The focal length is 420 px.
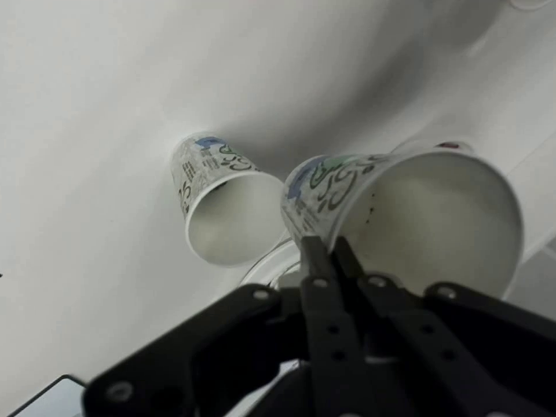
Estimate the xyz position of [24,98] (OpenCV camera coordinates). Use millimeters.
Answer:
(-195, -85, 316)

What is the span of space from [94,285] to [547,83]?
23.68 inches

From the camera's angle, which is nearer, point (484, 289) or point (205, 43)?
point (484, 289)

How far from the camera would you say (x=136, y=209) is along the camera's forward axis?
0.41 meters

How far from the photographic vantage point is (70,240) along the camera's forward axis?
39.4cm

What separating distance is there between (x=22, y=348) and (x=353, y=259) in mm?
434

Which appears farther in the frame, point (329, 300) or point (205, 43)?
point (205, 43)

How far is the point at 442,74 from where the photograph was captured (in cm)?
48.6

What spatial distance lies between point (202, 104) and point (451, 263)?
0.26 meters

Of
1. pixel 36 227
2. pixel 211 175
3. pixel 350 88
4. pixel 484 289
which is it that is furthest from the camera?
pixel 350 88

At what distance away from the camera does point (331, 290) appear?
12.5 cm

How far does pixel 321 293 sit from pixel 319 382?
0.143ft

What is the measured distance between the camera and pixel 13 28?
0.955 ft

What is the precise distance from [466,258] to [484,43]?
374 millimetres

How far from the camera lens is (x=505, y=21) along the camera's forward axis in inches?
19.09

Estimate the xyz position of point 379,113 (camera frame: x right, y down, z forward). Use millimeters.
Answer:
(110, -104, 476)

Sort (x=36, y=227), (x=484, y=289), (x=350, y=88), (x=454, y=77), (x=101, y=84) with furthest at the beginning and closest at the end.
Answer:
(x=454, y=77)
(x=350, y=88)
(x=36, y=227)
(x=101, y=84)
(x=484, y=289)

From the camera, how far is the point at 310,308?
0.11 m

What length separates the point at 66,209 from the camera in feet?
1.24

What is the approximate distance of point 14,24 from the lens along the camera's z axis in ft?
0.95

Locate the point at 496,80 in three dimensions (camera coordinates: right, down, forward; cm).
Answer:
(25.9, -15.3, 52.6)

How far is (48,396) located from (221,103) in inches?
15.72

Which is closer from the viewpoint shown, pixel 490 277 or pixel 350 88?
pixel 490 277
